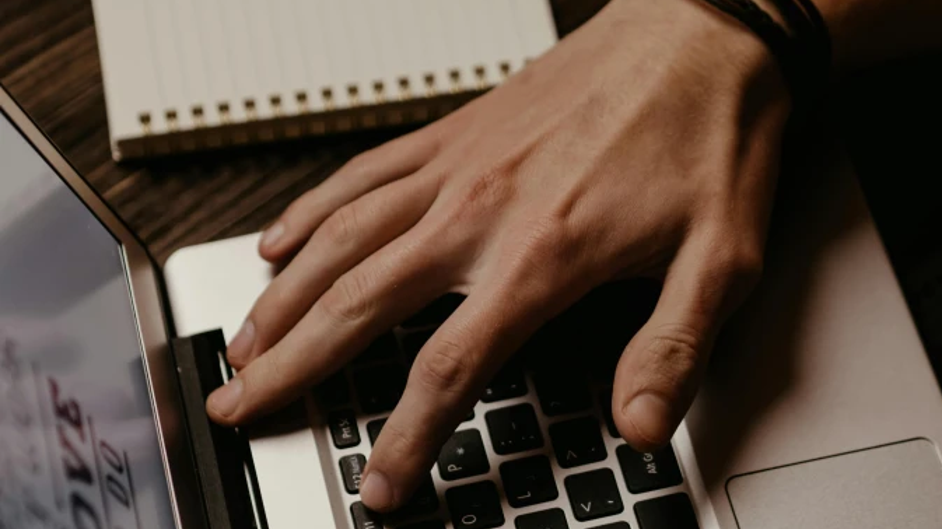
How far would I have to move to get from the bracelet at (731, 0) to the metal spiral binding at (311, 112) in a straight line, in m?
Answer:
0.147 m.
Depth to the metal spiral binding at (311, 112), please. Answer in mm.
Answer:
513 mm.
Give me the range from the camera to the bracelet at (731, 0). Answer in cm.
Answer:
49.6 cm.
